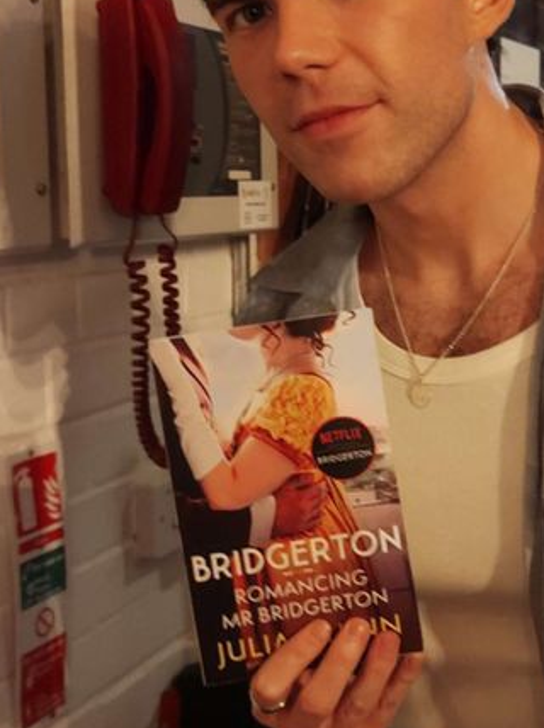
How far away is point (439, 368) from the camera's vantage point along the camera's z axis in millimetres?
1213

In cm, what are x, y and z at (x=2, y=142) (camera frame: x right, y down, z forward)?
(-29, -24, 133)

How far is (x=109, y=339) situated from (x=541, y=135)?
2.07 ft

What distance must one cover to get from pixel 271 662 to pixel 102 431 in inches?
25.1

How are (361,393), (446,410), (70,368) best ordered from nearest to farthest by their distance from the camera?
(361,393)
(446,410)
(70,368)

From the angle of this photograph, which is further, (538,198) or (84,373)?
(84,373)

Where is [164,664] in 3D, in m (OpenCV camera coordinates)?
(-0.15, 0.43, 1.77)

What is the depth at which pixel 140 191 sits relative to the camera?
1.50 meters

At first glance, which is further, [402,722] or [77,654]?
[77,654]

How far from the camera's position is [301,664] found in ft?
3.34

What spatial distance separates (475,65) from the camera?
3.97 feet

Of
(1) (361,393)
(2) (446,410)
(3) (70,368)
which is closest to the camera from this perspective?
(1) (361,393)

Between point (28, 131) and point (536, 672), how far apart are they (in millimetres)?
796

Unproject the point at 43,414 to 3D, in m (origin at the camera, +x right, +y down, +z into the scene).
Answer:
(-0.27, 0.06, 1.48)

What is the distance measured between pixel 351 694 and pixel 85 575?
2.04 ft

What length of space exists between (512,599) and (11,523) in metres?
0.59

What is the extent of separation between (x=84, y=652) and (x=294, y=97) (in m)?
0.81

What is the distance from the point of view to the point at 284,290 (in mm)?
1394

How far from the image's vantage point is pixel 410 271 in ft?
4.33

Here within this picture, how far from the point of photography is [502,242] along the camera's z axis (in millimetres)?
1251

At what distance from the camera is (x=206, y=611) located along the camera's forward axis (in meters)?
1.03

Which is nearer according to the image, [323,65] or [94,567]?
[323,65]

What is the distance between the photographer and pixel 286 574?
103 cm
